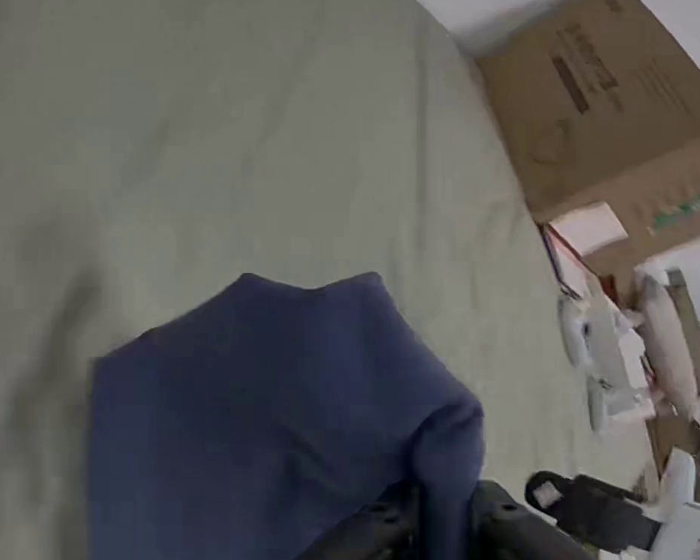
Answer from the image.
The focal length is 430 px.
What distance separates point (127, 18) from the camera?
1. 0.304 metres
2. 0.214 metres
1
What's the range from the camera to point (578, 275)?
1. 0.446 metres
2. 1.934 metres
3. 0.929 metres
3
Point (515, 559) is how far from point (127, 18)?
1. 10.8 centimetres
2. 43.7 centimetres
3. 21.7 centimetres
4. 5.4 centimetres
2
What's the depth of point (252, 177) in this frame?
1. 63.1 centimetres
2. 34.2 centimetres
2
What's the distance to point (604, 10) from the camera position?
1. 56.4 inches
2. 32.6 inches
2
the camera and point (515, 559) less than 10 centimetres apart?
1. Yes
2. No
1
